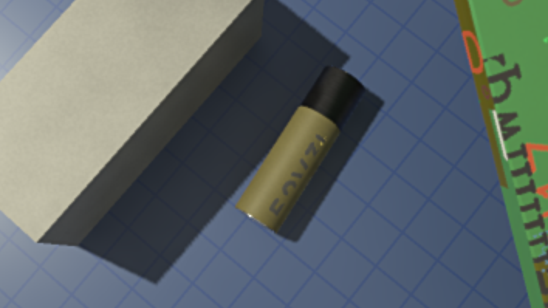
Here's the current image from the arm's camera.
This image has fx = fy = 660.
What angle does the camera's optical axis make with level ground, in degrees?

80°

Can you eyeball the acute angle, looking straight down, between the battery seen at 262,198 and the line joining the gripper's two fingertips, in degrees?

56°

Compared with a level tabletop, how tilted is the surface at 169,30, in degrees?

0°

